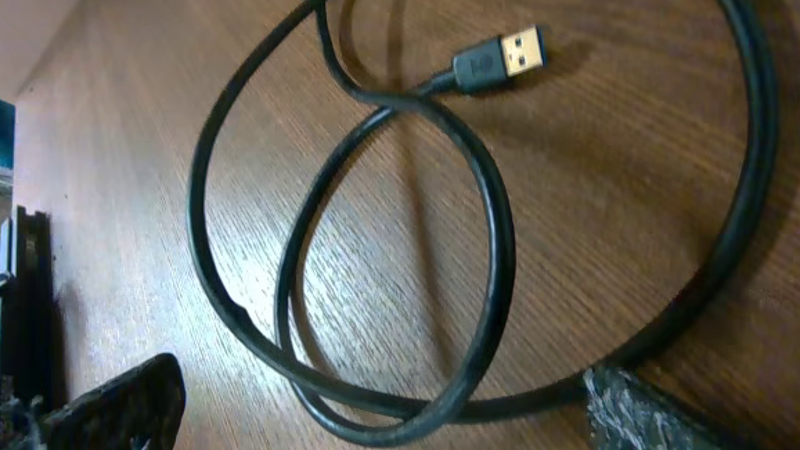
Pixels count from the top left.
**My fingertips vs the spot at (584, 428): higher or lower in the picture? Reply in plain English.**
In the picture, the fingertips appear higher than the spot at (584, 428).

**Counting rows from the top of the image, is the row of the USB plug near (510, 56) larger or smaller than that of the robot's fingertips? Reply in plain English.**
The row number is smaller for the USB plug near (510, 56).

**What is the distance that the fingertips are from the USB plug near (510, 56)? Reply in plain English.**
The gap between the jaw tips and the USB plug near (510, 56) is about 110mm.

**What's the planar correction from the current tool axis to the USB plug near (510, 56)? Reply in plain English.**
To line the gripper up with the USB plug near (510, 56) in its own frame, it should move 39mm to the right and 58mm up.

